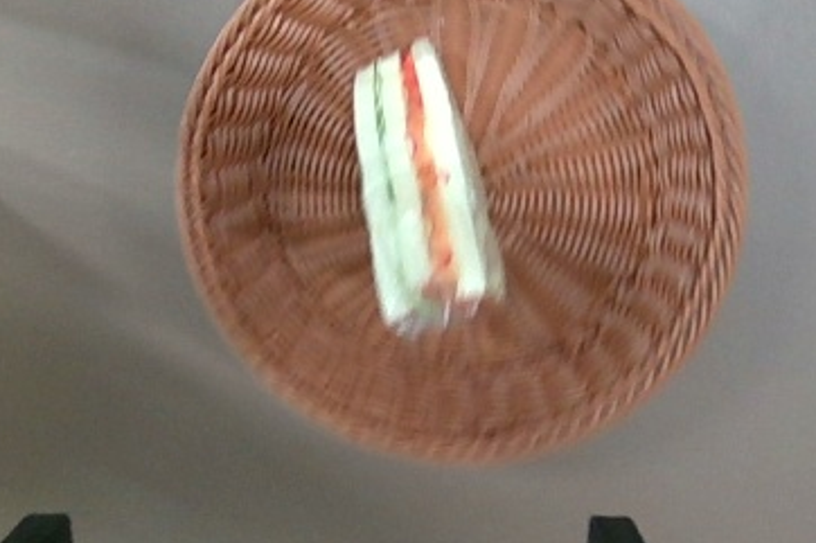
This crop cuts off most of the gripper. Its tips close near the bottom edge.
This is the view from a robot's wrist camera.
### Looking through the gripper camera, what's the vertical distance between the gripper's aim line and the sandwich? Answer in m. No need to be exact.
Up by 0.04 m.

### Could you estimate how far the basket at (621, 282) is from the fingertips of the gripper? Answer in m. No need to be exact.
0.36 m.

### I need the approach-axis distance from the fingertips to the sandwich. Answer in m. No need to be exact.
0.26 m.

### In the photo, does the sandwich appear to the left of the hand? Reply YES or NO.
NO.

